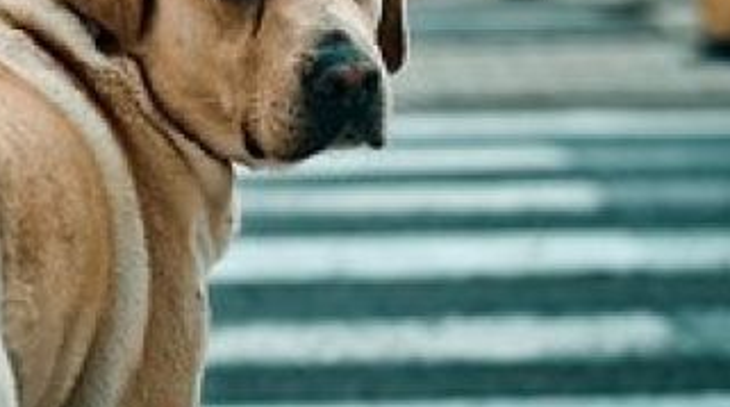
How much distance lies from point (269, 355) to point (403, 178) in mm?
3020

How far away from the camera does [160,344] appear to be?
2.85 m

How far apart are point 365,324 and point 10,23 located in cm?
352

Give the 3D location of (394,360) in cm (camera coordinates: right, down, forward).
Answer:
(7, 40, 600)

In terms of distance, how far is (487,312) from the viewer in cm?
654

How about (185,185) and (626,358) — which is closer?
(185,185)

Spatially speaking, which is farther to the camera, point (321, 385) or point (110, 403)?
point (321, 385)

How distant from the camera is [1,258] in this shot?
244 centimetres

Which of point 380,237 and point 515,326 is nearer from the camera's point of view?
point 515,326

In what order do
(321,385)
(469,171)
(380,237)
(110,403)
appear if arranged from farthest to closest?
1. (469,171)
2. (380,237)
3. (321,385)
4. (110,403)

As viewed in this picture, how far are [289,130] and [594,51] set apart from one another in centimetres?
1026

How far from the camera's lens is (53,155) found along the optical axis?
2670 millimetres

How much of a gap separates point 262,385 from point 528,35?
9.07 metres

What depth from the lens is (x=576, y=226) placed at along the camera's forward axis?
25.8 ft

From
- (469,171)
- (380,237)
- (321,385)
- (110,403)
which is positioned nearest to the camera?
(110,403)

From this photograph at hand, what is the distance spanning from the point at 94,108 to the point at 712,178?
6.17m

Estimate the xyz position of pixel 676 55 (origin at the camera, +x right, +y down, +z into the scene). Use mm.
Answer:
(1688, -802, 12823)

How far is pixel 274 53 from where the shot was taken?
117 inches

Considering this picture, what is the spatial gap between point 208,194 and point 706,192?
5.68 meters

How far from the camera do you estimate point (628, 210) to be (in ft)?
26.9

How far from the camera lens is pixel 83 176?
2.74 metres

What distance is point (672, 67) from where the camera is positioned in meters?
12.2

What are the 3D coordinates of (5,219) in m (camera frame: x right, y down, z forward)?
(-0.38, 0.02, 2.48)
